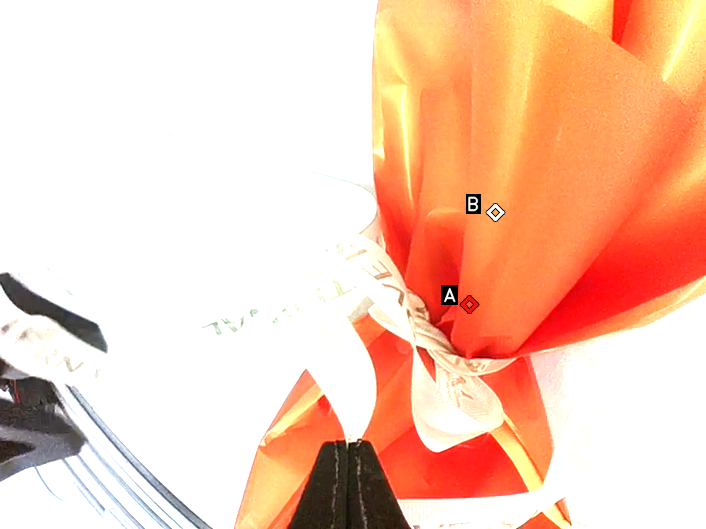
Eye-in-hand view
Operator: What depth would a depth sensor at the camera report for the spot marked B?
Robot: about 8.3 cm
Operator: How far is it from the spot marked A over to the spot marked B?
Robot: about 3.0 cm
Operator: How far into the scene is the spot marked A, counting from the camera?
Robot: about 10.2 cm
